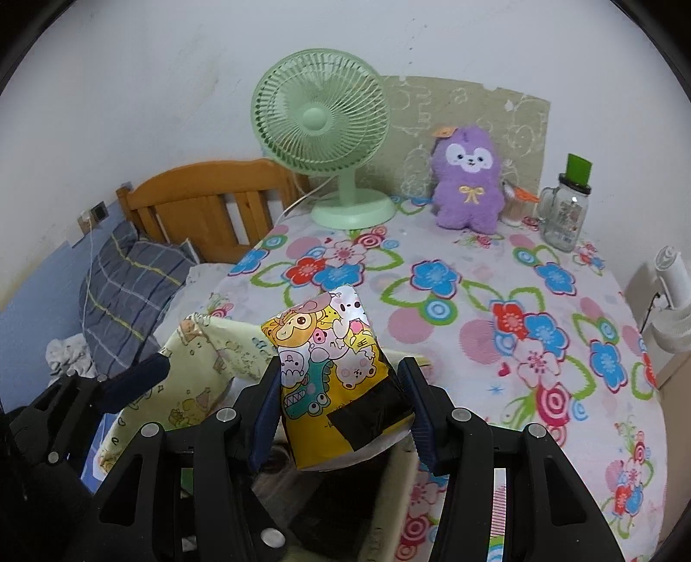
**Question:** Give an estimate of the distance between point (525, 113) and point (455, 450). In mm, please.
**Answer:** 619 millimeters

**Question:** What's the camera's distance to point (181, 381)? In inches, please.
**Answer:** 7.5 inches

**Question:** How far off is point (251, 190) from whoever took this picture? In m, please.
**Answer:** 0.666 meters

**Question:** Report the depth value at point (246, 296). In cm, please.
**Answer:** 37.1 centimeters

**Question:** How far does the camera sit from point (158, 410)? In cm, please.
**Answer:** 16.1 centimeters

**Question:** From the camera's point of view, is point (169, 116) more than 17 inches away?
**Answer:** yes

